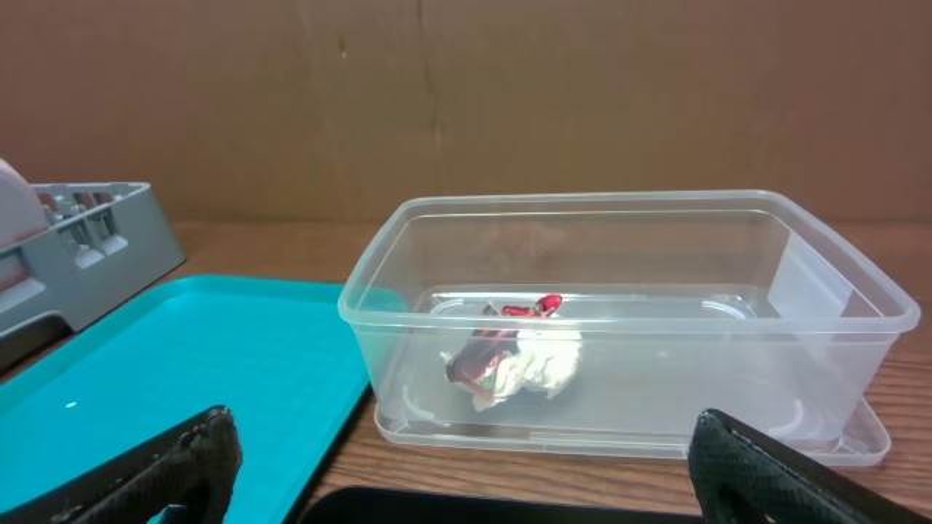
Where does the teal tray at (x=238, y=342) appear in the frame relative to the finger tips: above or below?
above
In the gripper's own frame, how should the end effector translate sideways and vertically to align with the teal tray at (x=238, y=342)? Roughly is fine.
left by 21 cm, down by 18 cm
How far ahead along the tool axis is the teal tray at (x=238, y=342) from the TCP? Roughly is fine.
roughly 29 cm
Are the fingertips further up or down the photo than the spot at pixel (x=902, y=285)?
down
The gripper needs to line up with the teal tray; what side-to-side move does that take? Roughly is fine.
left by 21 cm
